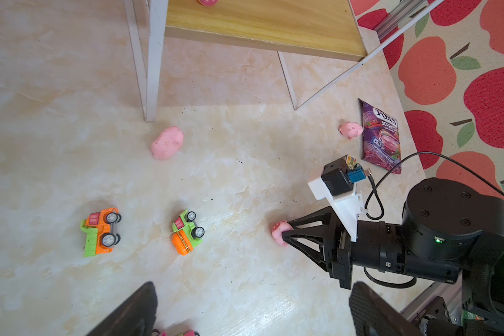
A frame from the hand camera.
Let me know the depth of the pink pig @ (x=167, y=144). ~28.3 centimetres
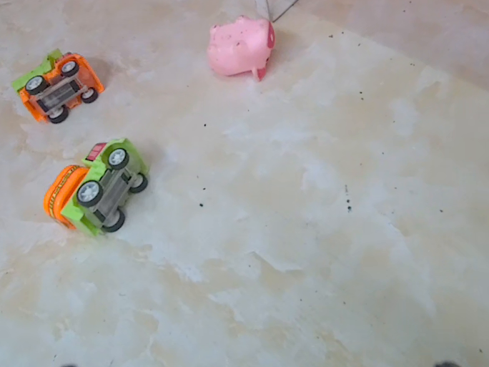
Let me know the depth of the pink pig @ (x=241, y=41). ~28.7 centimetres
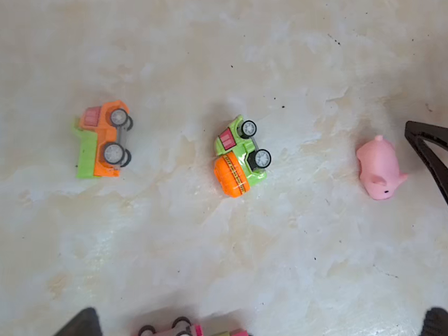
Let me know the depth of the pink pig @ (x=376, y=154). ~29.3 centimetres
